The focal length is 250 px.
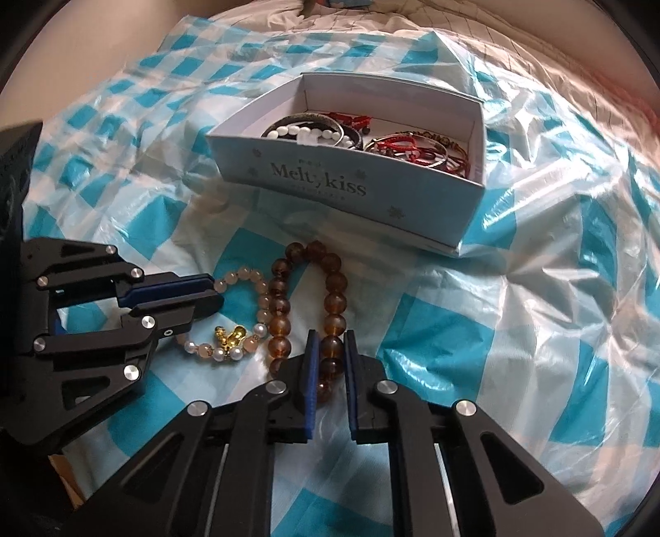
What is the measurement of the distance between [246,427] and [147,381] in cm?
10.3

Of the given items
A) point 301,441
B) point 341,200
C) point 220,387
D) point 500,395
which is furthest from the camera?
point 341,200

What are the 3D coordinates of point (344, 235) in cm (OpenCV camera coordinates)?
(0.7, -2.4, 14.6)

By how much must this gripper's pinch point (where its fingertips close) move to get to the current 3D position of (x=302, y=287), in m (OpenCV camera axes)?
(-0.017, -0.031, 0.012)

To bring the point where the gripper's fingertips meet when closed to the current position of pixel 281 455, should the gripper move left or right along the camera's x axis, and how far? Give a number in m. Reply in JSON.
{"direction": "left", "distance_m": 0.024}

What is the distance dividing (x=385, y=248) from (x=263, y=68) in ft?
1.398

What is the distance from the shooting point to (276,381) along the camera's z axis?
3.21 inches

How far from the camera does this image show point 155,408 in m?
0.103

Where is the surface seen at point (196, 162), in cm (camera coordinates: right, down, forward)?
(-12.3, -10.5, 19.1)

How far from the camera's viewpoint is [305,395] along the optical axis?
2.99 inches

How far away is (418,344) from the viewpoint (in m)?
0.120

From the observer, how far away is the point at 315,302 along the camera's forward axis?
0.448 ft

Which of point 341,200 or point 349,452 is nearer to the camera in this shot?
point 349,452

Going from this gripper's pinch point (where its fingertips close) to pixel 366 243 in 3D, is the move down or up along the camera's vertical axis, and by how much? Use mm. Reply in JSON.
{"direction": "up", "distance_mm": 56}

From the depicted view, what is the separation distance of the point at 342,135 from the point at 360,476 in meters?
0.218

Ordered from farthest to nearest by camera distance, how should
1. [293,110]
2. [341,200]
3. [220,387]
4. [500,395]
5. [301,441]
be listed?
[293,110] > [341,200] > [220,387] > [500,395] > [301,441]

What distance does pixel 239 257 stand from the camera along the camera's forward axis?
5.99 inches

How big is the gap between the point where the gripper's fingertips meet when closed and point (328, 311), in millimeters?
19

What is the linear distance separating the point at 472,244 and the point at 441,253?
1.9 cm

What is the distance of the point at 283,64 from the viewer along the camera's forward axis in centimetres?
32.9

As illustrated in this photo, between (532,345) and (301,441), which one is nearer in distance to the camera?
(301,441)

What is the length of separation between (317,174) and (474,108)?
158 mm

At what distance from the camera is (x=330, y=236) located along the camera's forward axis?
0.147 m

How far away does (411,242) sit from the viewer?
5.43 inches

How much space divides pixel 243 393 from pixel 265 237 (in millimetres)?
94

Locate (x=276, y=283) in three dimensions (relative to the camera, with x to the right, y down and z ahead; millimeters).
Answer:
(-30, 3, 137)
